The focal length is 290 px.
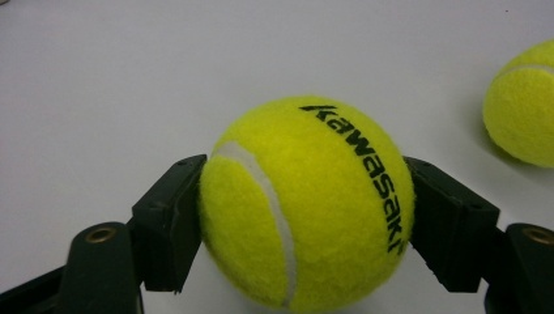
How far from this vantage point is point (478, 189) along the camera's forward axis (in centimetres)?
15.7

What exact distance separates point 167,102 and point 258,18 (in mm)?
98

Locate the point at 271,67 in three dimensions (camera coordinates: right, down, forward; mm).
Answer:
(-4, -63, 199)

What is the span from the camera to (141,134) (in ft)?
0.58

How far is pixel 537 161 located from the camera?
0.469 feet

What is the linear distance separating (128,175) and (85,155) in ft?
0.11

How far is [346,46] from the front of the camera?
20.8cm

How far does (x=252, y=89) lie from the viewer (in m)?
0.19

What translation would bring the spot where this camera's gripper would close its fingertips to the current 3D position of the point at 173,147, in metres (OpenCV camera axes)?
(-0.071, -0.012, 0.059)

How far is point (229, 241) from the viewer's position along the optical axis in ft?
0.20

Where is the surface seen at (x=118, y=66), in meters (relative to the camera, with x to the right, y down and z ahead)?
(-0.112, -0.064, 0.201)

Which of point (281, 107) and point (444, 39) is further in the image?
point (444, 39)

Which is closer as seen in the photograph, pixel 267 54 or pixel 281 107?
pixel 281 107

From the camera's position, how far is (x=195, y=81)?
19.4cm

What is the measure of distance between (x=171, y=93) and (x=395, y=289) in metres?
0.17

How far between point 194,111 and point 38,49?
0.14m

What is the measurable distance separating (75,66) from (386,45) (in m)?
0.23

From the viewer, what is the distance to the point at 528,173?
6.34 inches

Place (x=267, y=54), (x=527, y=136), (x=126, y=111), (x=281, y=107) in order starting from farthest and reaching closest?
(x=267, y=54) > (x=126, y=111) > (x=527, y=136) > (x=281, y=107)

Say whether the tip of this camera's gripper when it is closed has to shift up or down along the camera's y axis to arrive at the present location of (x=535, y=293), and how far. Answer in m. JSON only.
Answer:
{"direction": "down", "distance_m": 0.016}

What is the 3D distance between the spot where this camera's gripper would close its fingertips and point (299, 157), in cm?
5.8

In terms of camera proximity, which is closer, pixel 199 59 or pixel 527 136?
pixel 527 136

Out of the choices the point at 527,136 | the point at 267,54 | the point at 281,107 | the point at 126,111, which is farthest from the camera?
the point at 267,54

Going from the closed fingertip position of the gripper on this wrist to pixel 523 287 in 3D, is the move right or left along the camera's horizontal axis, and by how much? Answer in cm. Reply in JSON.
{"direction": "right", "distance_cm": 3.6}

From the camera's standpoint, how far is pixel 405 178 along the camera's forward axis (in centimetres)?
6.4

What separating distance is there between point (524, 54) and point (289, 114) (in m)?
0.15

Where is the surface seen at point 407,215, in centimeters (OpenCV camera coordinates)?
(2.9, 1.3, 6.2)
